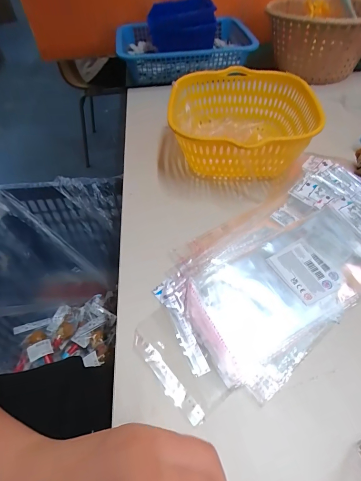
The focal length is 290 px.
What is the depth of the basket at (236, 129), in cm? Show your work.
Endpoints: (167, 122), (325, 122)
Real size ≈ 23.1 cm
Apparent size = 325 - 167 = 158 px
Distance = focal length · real size / apparent size = 290 · 23.1 / 158 = 42.4 cm
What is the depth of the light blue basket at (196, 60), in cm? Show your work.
Endpoints: (116, 54), (259, 45)
Real size ≈ 33.6 cm
Apparent size = √((259 - 116)² + (54 - 45)²) = 143 px
Distance = focal length · real size / apparent size = 290 · 33.6 / 143 = 68.1 cm
